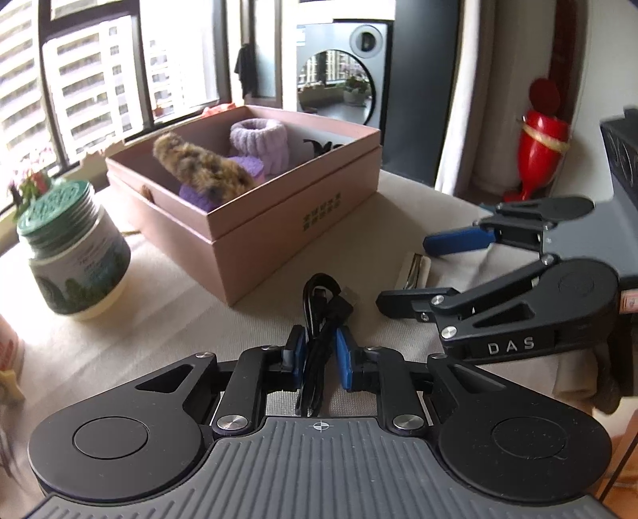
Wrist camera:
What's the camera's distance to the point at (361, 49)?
~1.18 meters
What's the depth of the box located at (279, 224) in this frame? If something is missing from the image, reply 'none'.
~0.19 meters
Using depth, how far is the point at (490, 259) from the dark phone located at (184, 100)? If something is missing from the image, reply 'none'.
none
